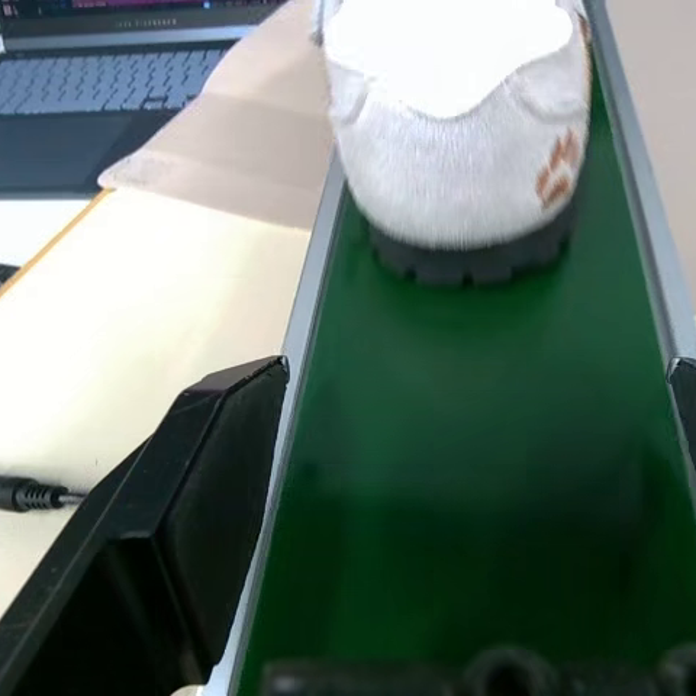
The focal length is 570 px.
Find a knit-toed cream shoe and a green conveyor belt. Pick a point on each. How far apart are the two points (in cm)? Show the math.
Knit-toed cream shoe: pixel (456, 125), depth ≈ 10.9 cm
Green conveyor belt: pixel (477, 492), depth ≈ 11.0 cm
Gap in the image plane ≈ 7.1 cm
Depth gap = 11.0 − 10.9 = 0.1 cm
Total distance = √(gap in the image plane² + depth gap²) = √(7.1² + 0.1²) = 7.1 cm
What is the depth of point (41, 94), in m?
0.486
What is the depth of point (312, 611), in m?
0.098
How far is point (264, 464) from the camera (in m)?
0.090
